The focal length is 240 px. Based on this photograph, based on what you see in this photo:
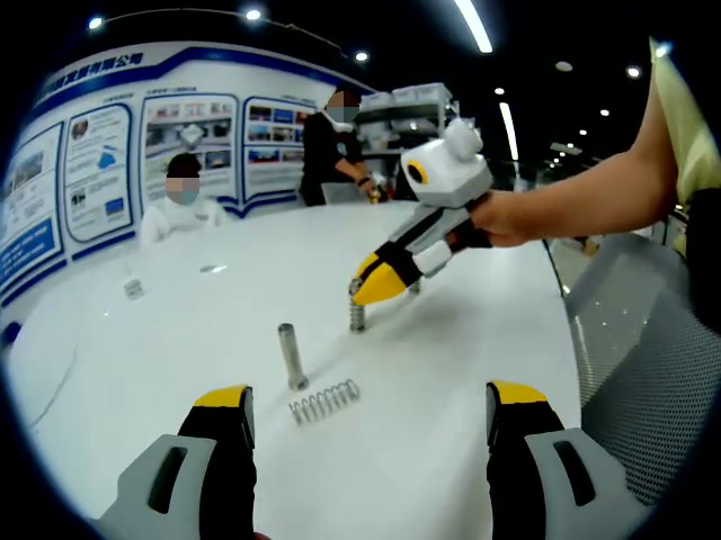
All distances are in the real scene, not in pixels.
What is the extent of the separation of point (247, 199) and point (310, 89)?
1.567m

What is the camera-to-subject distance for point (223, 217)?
3.909 feet

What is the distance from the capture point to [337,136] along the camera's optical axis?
1.308 meters

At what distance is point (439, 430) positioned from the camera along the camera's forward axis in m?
0.138

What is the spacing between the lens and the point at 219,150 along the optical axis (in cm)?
167.1

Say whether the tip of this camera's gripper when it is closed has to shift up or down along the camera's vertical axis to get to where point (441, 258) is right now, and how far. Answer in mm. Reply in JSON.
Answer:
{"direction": "up", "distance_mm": 74}

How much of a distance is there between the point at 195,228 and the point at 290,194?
5.319ft

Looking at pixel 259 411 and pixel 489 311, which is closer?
pixel 259 411

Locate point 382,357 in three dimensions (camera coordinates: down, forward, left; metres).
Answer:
(0.076, 0.215, -0.016)

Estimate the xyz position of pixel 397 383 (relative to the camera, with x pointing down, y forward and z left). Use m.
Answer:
(0.089, 0.184, -0.027)

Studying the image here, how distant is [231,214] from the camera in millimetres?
2015

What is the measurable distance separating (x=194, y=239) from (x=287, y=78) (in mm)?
2411

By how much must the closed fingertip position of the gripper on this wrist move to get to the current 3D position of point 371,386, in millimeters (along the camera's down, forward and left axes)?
(32, 66, -1)

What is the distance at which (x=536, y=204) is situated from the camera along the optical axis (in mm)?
194

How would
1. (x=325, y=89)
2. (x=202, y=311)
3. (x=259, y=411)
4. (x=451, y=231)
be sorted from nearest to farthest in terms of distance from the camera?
1. (x=259, y=411)
2. (x=451, y=231)
3. (x=202, y=311)
4. (x=325, y=89)

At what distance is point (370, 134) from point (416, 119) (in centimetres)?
58.5

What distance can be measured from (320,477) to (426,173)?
0.253m

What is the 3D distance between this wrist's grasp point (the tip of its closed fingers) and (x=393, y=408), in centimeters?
6.3

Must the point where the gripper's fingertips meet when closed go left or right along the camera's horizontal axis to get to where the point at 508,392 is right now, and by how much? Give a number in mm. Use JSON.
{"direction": "right", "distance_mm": 61}

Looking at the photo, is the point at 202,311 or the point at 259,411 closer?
the point at 259,411

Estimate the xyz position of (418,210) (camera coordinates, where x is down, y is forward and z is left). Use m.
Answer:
(-0.075, 0.261, -0.061)

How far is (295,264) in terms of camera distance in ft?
1.443

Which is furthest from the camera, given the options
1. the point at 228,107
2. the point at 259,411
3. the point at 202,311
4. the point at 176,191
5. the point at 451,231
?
the point at 228,107

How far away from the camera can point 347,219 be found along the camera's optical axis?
35.23 inches

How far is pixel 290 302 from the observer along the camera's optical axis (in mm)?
309

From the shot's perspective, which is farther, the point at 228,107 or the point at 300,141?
the point at 300,141

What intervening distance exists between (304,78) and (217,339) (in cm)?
306.3
